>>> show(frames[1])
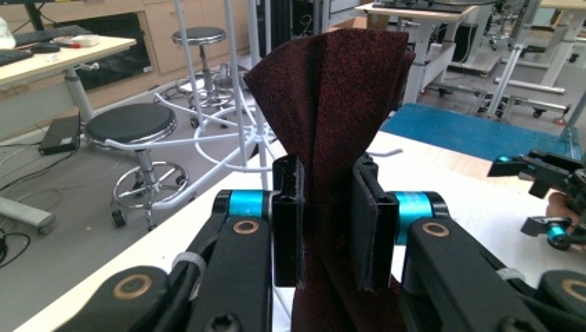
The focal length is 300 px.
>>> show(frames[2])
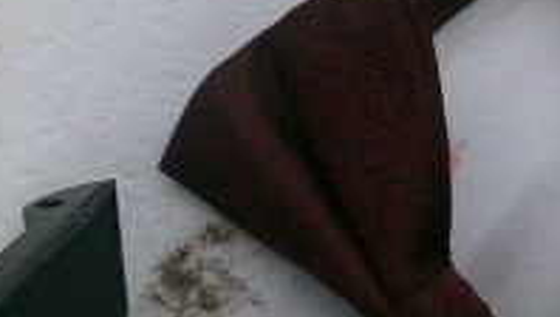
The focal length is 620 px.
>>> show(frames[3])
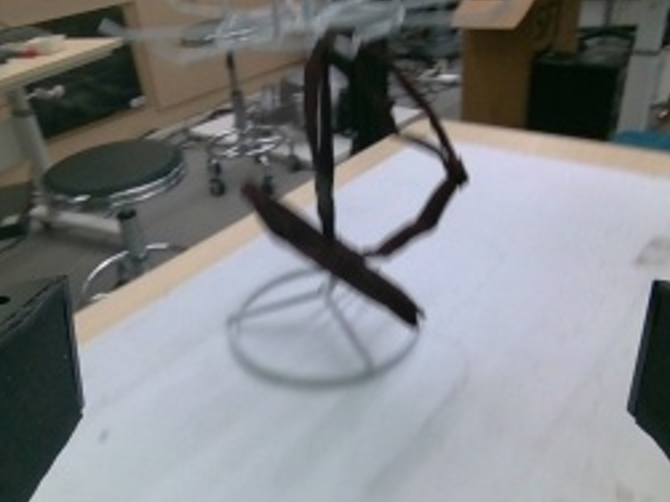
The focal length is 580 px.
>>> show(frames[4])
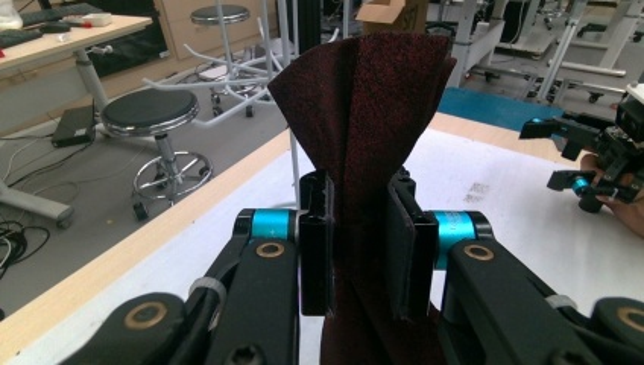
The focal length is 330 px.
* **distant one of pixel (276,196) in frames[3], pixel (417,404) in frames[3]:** pixel (276,196) in frames[3]
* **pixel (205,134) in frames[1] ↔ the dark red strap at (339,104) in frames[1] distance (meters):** 2.01
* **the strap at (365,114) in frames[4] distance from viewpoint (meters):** 0.08
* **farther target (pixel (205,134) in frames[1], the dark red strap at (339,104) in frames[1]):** pixel (205,134) in frames[1]
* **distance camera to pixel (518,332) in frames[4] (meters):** 0.05
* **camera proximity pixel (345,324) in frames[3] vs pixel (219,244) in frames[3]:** pixel (345,324) in frames[3]
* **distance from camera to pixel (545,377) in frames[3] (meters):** 0.36
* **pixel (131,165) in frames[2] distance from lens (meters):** 0.13
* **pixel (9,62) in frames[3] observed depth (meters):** 1.43
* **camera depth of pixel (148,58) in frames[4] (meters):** 2.43
